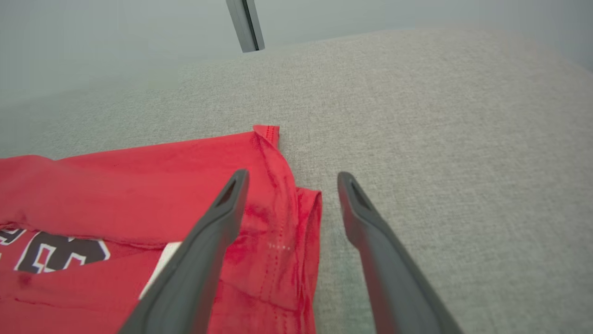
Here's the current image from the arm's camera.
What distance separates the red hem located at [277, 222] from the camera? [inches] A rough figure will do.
5 in

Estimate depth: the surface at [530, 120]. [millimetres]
167 mm

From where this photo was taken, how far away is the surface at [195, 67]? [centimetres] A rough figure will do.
32 cm

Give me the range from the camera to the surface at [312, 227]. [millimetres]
137 mm

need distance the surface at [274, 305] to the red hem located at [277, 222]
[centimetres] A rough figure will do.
4 cm

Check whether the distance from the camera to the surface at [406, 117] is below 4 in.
no

